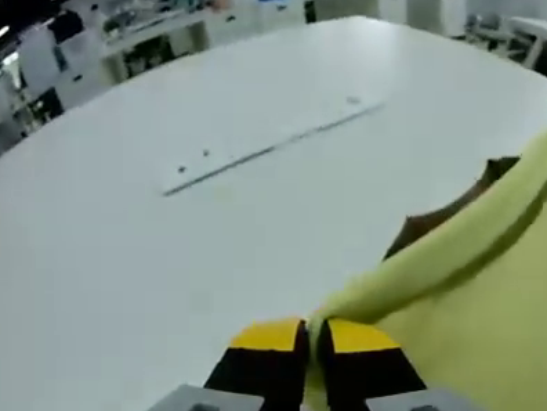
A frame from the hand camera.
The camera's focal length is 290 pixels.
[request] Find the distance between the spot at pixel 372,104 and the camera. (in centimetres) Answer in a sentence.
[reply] The camera sees the spot at pixel 372,104 at a depth of 34.7 centimetres.
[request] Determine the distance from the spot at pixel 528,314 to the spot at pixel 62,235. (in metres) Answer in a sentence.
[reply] The direct distance between the spot at pixel 528,314 and the spot at pixel 62,235 works out to 0.425 metres.
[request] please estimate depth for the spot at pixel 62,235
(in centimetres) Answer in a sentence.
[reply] The camera sees the spot at pixel 62,235 at a depth of 27.2 centimetres.
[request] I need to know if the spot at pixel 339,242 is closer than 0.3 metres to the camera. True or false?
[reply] True.
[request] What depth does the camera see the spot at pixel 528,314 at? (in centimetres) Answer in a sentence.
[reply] In camera coordinates, the spot at pixel 528,314 has a depth of 11.8 centimetres.
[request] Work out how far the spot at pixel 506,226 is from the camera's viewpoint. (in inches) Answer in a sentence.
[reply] The camera sees the spot at pixel 506,226 at a depth of 6.2 inches.
